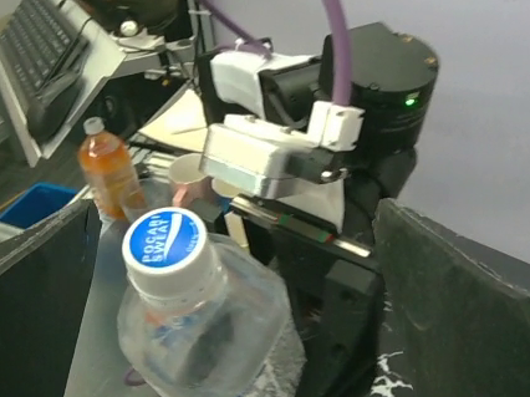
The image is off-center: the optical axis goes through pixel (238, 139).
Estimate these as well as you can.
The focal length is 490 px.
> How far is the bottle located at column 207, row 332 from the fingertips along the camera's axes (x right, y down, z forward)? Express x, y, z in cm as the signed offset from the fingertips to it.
[-1.0, 5.0, 2.6]
